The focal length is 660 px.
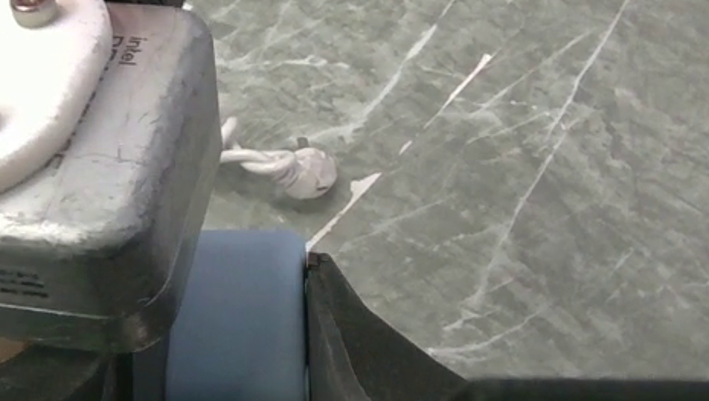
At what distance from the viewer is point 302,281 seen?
0.134 metres

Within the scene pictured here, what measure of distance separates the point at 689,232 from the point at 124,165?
0.408 meters

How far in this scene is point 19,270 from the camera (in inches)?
2.78

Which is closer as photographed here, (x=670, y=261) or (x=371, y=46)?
(x=670, y=261)

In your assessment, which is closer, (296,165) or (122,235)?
(122,235)

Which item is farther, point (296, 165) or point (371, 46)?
point (371, 46)

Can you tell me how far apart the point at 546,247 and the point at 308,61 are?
7.42 inches

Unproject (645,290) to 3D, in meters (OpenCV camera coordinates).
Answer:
(0.164, 0.051, 0.402)

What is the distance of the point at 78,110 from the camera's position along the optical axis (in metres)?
0.073

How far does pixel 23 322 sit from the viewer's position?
3.22 inches

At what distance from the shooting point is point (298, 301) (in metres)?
0.130

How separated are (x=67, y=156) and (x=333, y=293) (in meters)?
0.055

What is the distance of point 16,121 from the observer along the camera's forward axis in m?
0.068

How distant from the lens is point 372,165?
41.8cm

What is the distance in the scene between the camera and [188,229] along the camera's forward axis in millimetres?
89

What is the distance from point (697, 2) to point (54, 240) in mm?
489

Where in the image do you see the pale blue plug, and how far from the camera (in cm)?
[234, 307], 12.8 cm

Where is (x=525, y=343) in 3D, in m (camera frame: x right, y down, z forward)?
(0.094, 0.080, 0.390)
